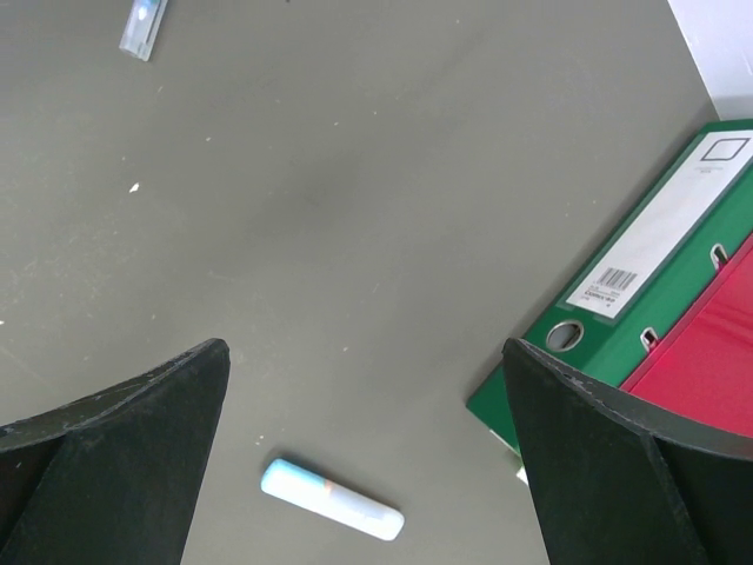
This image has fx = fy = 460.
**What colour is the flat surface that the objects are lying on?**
Grey

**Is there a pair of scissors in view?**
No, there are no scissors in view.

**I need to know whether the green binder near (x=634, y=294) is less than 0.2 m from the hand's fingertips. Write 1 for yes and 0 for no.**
0

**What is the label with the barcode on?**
The label with the barcode is on the spine of the green binder.

